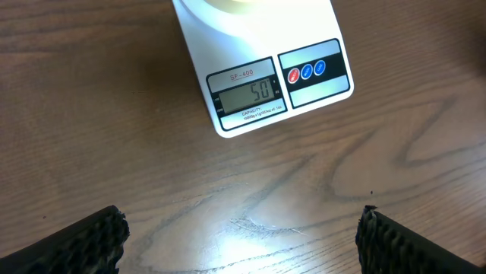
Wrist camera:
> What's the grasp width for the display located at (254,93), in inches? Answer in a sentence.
Side to side, the width of the display located at (254,93) is about 0.8 in.
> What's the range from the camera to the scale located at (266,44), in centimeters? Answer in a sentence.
Seen from the camera, the scale located at (266,44) lies at a depth of 23.7 cm.
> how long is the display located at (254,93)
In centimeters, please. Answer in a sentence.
Lengthwise, the display located at (254,93) comes in at around 5.1 cm.
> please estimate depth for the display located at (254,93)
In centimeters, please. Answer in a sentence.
The camera is separated from the display located at (254,93) by 23.8 cm.
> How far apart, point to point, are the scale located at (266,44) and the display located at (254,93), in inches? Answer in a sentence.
The real-world distance between the scale located at (266,44) and the display located at (254,93) is approximately 1.9 in.
